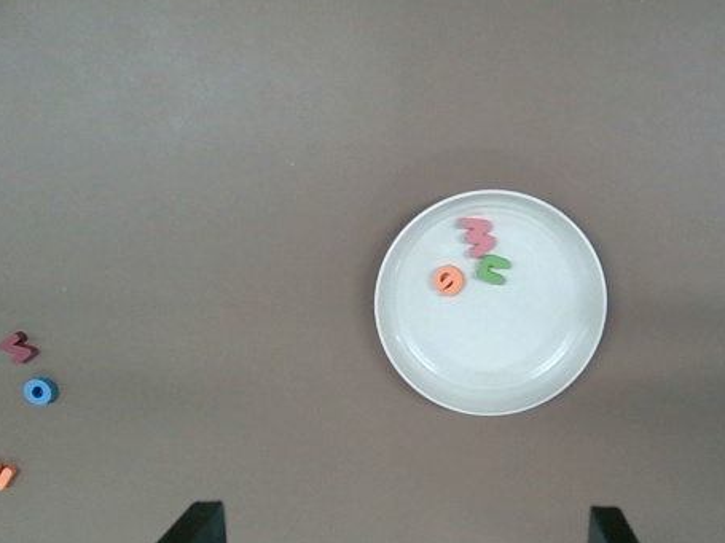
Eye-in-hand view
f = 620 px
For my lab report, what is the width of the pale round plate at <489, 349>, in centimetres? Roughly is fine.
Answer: I'd put it at 20 cm.
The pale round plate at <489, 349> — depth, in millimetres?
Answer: The depth is 556 mm.
